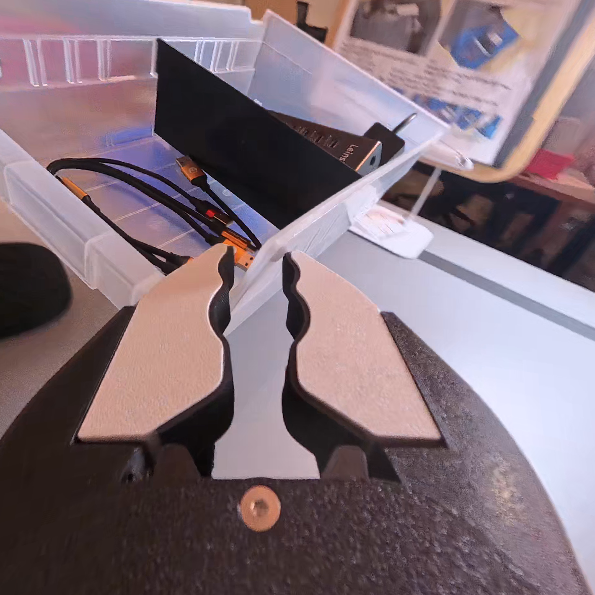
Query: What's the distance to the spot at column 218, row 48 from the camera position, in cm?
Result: 29 cm
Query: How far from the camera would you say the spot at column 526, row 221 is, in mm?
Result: 1990 mm
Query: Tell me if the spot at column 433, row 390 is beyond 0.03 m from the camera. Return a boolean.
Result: true
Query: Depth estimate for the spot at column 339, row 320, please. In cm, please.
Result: 9 cm
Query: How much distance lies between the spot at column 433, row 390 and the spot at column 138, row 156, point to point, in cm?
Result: 29 cm
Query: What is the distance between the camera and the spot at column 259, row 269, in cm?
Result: 13 cm
